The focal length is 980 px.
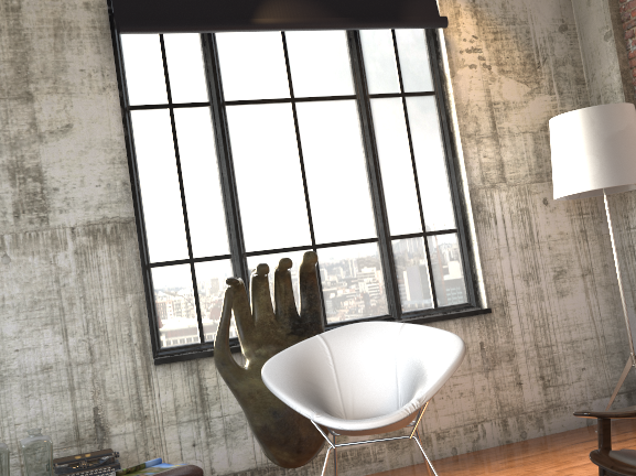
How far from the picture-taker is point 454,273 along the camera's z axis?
7185 millimetres

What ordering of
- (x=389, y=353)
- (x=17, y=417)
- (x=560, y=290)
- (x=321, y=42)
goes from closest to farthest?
(x=389, y=353)
(x=17, y=417)
(x=321, y=42)
(x=560, y=290)

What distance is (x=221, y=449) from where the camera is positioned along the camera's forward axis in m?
6.17

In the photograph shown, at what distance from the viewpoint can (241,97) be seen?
21.8 ft

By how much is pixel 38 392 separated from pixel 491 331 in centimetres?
323

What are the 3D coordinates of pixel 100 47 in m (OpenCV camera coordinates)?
(-1.39, -1.21, 6.17)

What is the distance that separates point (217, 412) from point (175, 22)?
252cm

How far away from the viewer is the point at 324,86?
6933mm

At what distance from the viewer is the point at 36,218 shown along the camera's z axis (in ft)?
19.3

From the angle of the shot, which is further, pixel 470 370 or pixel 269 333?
pixel 470 370

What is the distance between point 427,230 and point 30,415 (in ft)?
10.1

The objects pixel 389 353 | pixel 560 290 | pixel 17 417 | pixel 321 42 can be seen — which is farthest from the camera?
pixel 560 290

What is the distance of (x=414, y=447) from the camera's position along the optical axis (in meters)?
6.75

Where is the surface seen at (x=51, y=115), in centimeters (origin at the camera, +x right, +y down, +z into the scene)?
(-165, -76, 599)

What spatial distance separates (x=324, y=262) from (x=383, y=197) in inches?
26.2

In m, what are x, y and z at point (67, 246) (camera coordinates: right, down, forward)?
(-1.53, 0.05, 5.93)

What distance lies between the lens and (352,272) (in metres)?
6.84

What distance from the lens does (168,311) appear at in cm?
625

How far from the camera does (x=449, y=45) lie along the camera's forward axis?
7.29 meters

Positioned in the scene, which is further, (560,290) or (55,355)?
(560,290)

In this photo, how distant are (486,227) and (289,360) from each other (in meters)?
2.57

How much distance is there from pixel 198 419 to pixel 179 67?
2315 mm

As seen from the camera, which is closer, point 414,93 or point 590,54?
point 414,93
